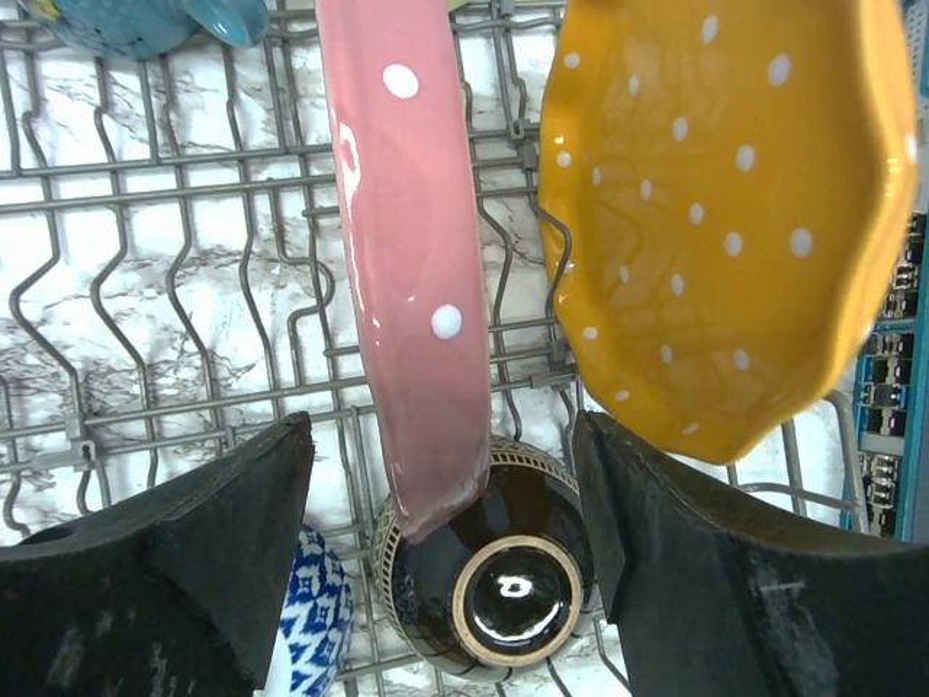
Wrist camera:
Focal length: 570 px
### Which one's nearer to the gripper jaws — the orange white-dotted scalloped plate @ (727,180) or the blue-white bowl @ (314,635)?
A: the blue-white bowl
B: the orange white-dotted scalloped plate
B: the orange white-dotted scalloped plate

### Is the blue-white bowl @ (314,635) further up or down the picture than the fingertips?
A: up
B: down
B: down

